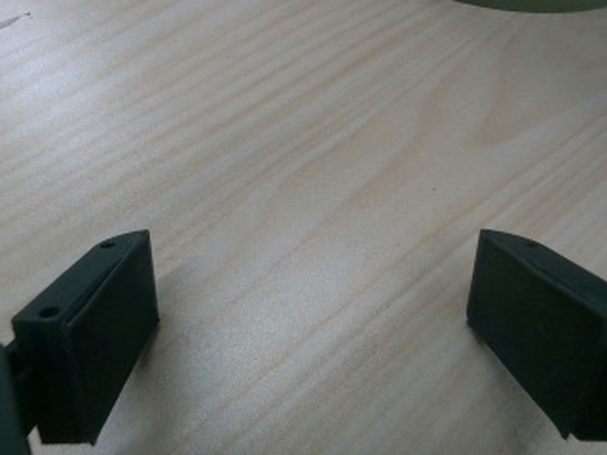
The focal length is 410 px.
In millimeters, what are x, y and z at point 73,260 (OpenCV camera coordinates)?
(-62, 9, 107)

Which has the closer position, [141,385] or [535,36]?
[141,385]

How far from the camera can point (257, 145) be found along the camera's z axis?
0.426 ft

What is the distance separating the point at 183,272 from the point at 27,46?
11.2 centimetres

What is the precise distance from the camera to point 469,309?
10.7 centimetres

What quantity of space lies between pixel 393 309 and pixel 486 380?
0.087 ft

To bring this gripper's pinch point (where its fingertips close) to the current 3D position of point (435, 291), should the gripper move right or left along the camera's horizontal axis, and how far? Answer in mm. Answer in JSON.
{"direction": "right", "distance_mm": 31}

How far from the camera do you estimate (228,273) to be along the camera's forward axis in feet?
0.356

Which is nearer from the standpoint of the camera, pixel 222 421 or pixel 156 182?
pixel 222 421

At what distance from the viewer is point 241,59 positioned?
148mm

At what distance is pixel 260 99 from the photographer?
0.139 metres

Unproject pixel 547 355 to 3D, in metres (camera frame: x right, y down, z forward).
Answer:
(0.042, 0.022, 0.072)

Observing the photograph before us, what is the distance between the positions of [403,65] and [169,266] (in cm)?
10.9

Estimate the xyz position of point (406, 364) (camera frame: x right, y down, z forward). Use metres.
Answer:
(0.025, 0.033, 0.100)

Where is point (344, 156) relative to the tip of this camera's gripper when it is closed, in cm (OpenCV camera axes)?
(0.9, -3.0, 1.6)

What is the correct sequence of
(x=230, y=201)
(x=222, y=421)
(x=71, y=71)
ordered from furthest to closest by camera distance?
1. (x=71, y=71)
2. (x=230, y=201)
3. (x=222, y=421)

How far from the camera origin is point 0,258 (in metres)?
0.106

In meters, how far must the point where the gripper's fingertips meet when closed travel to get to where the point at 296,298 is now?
0.014

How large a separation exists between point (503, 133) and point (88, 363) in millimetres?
135

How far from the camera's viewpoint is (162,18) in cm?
15.7

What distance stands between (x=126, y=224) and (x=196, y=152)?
0.102 feet

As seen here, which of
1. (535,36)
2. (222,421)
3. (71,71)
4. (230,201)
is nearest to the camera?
(222,421)

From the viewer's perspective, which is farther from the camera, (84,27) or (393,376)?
(84,27)

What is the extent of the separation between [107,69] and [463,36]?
0.438 feet

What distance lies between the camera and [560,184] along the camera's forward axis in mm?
129

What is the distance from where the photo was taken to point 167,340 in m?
0.099

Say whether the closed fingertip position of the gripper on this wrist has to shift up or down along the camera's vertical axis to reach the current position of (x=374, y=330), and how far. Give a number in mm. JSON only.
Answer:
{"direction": "down", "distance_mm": 18}
